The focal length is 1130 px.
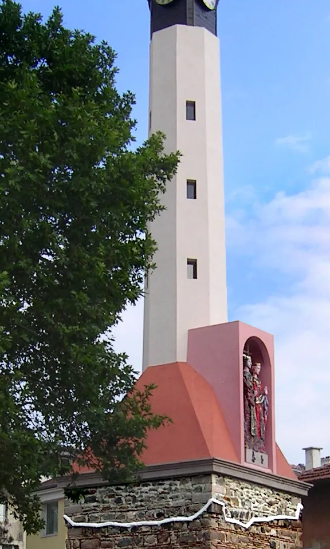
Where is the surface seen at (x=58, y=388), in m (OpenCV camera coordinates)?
(-1.69, 1.82, 17.94)

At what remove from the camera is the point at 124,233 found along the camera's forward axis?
59.9 feet

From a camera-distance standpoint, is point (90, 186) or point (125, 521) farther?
point (125, 521)

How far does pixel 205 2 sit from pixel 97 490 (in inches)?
487

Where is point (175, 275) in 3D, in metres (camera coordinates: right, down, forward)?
(0.23, 0.01, 25.93)

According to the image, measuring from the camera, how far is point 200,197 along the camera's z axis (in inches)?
1047

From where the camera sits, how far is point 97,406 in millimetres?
17763

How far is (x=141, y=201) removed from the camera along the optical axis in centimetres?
1807

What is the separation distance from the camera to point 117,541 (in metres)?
23.8

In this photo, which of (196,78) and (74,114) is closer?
(74,114)

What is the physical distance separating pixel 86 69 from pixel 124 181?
205 cm

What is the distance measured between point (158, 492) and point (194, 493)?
85 cm

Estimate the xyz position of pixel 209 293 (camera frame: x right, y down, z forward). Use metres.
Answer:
(1.04, 0.44, 25.98)

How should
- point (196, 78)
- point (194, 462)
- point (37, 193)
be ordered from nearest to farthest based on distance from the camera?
point (37, 193), point (194, 462), point (196, 78)

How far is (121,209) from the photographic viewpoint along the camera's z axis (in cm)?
1773

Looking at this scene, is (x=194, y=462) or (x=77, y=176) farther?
(x=194, y=462)

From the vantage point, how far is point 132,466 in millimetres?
18571

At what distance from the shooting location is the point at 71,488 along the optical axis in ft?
69.2

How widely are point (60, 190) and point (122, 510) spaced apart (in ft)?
30.2

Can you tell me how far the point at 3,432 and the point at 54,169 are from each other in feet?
13.6

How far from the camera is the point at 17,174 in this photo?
1643 centimetres

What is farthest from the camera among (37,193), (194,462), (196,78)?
(196,78)

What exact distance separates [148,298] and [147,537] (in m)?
5.69
